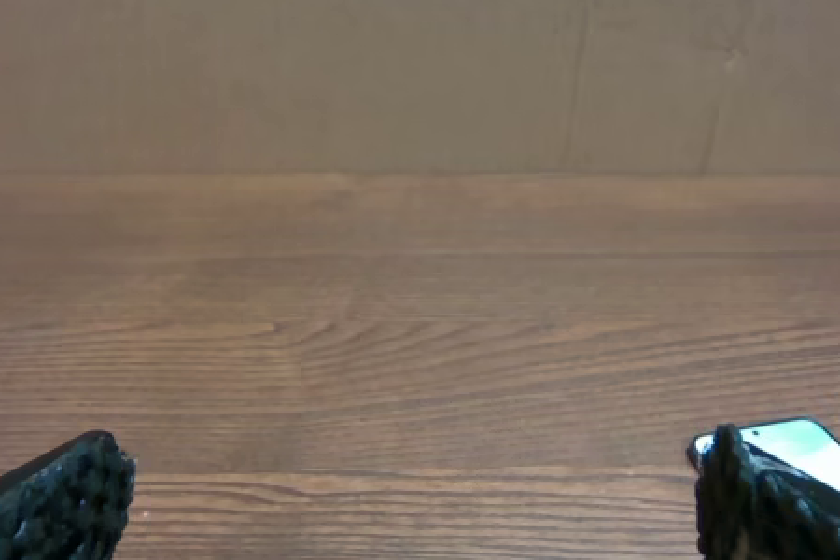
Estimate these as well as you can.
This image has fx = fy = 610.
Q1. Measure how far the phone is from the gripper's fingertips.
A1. Approximately 11.6 in.

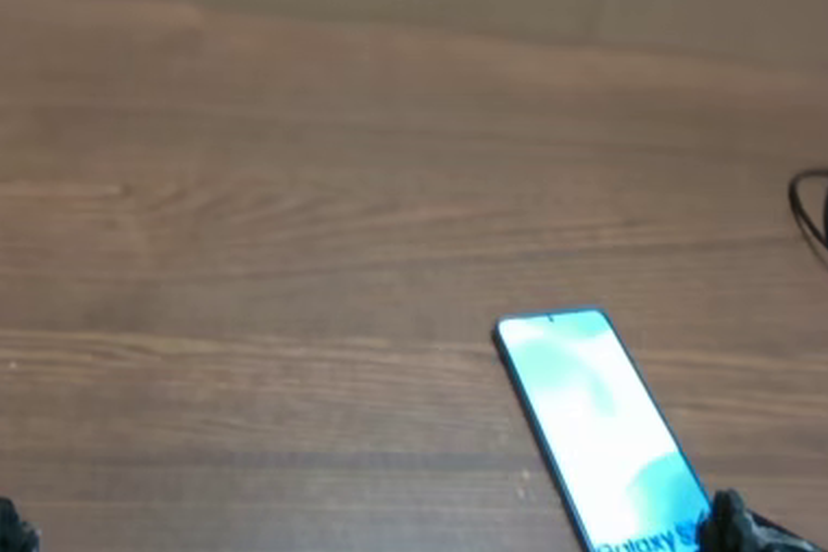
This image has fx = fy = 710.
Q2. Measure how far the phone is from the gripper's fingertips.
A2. Approximately 12.4 in.

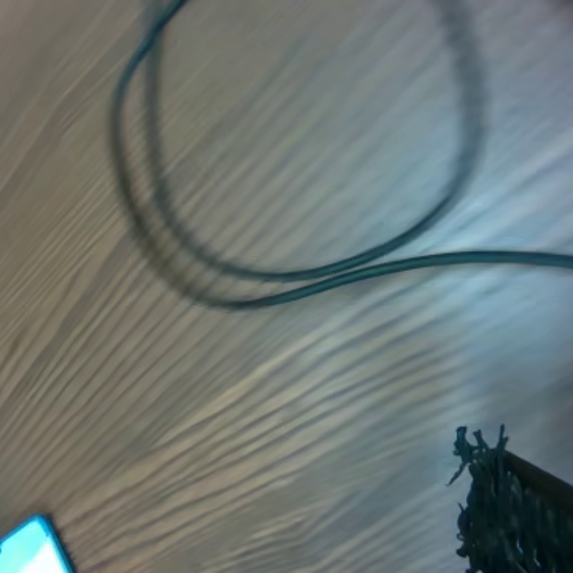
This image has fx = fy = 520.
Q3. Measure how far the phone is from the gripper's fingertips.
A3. Approximately 12.4 in.

